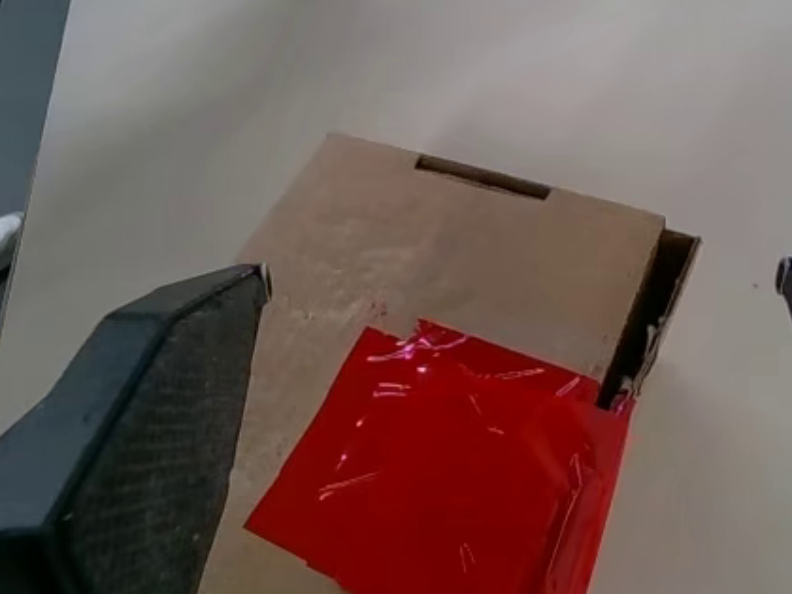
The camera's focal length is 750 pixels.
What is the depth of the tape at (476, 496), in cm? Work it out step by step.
Physical span ~ 5.5 cm
Edges: (305, 436), (600, 541)
Span in pixels = sqrt((600 - 305)**2 + (541 - 436)**2) = 313 px
Distance from the camera = focal length * physical span / span in pixels = 750 * 5.5 / 313 = 13.2 cm
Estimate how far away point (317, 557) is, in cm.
12.1
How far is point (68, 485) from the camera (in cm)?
5.6
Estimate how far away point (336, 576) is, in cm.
11.9
